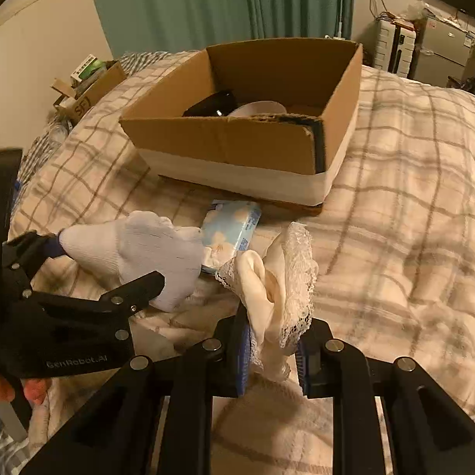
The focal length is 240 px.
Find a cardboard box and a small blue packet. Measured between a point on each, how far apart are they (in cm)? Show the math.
Cardboard box: at (273, 157), depth ≈ 16.7 cm
Small blue packet: at (228, 227), depth ≈ 21.6 cm
Gap across the image ≈ 6.3 cm
Depth gap = 21.6 − 16.7 = 4.9 cm
Total distance = √(gap across the image² + depth gap²) = √(6.3² + 4.9²) = 8.0 cm
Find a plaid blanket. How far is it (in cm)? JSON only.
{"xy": [417, 246], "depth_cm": 20.7}
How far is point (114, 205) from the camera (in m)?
0.273
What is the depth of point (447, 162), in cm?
21.5
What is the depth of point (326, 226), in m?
0.217
